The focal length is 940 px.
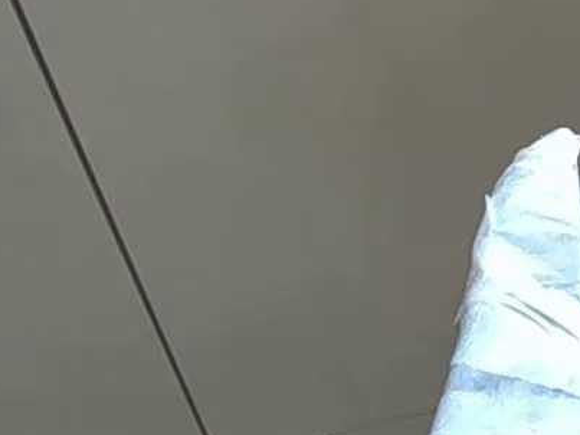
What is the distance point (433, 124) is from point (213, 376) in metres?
0.310

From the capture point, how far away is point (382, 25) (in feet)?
1.985

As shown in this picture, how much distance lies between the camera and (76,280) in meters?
0.723

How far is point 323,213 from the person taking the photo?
0.721 metres

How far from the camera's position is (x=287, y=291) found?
0.777 metres

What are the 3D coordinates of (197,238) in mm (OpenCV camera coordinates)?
(-64, 15, 717)

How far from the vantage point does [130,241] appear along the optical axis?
2.320ft

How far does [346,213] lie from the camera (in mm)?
725

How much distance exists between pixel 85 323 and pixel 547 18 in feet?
1.348

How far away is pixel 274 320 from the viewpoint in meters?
0.799

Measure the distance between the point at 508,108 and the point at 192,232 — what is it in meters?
0.244

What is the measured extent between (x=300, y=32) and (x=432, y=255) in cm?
23.7

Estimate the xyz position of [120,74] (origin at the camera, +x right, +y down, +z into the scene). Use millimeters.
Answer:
(-99, -87, 605)

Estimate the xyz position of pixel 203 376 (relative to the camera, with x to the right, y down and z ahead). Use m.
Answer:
(-0.070, 0.134, 0.830)

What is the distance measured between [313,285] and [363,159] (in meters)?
0.136

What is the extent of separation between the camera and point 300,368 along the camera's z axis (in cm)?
84.7

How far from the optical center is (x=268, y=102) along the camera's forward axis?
2.095ft

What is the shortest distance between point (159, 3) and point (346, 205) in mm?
216
